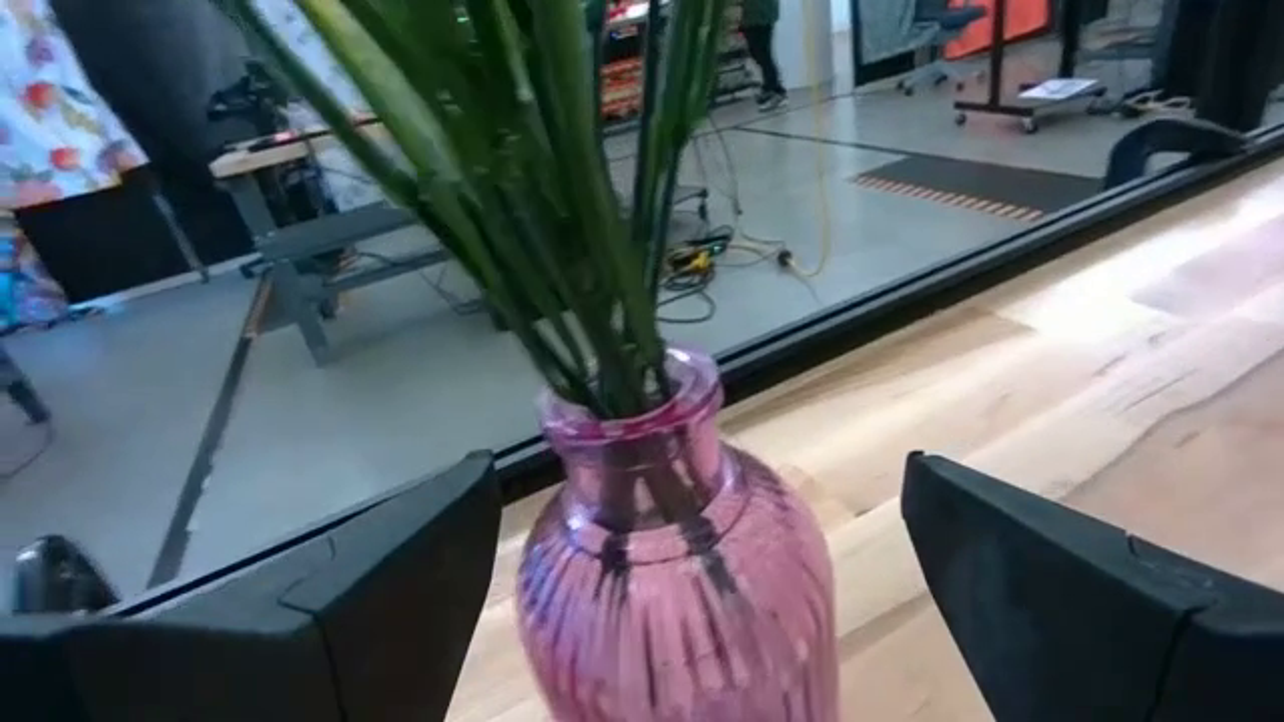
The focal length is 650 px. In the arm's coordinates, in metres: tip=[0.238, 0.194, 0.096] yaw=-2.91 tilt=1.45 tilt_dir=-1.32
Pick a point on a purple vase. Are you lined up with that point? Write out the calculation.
Purple vase: at (675, 574)
Going straight down, the gripper lands at: (707, 480)
Error right in the picture ≈ -0.007 m
Error up in the picture ≈ -0.013 m
Picture right, in the arm's axes = (cos(yaw), sin(yaw)) = (cos(-2.91), sin(-2.91)) = (-0.973, -0.230)
Picture up, in the arm's axes = (-sin(yaw), cos(yaw)) = (0.230, -0.973)
Move = error right · picture right + error up · picture up = -0.007 · (-0.973, -0.230) + (-0.013) · (0.230, -0.973) = (0.004, 0.014) m
Target = tip + move = (0.238, 0.194) + (0.004, 0.014) = (0.242, 0.208) m
Length of the move = √(0.004² + 0.014²) = 0.015 m
Lined up (within 0.02 m)? 0.015 < 0.02, so yes
